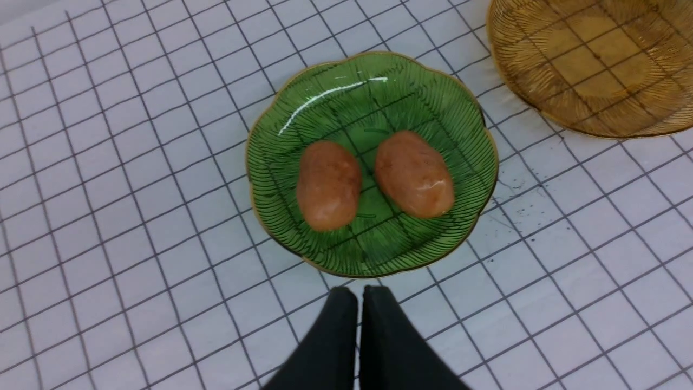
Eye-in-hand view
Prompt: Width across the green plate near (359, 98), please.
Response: 9.5 in

